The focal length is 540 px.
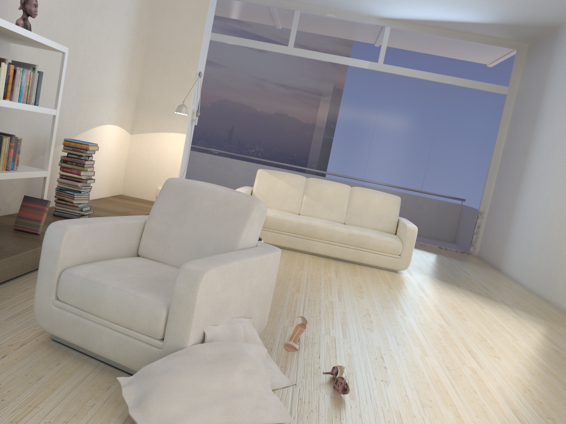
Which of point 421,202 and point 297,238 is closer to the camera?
point 297,238

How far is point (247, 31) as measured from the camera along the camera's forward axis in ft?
47.6

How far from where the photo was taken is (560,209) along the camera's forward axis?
6.47m

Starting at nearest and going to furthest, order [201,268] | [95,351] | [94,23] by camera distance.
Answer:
1. [201,268]
2. [95,351]
3. [94,23]

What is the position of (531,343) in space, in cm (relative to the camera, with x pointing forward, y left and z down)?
(434, -198, 105)

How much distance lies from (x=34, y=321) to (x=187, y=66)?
458 cm

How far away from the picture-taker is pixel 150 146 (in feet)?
22.4

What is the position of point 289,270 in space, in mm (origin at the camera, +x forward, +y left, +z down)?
(5223, -59, 564)

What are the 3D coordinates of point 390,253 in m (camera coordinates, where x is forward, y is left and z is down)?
(6.17, -1.23, 0.47)

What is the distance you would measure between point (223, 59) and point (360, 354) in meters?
11.8

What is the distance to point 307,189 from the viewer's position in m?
6.80

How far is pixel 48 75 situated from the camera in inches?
181

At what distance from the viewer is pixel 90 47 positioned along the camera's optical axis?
525cm

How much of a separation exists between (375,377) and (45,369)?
1690mm

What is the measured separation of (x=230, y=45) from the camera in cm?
1385

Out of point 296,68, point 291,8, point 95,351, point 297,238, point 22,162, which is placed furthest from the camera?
point 296,68

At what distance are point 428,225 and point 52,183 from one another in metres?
6.31

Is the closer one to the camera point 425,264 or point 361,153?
point 425,264

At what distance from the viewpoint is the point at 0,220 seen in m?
4.16

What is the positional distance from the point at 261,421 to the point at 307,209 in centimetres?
464

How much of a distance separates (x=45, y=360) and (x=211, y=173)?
8.28m

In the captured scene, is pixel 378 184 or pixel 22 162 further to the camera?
pixel 378 184

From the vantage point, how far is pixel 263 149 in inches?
594
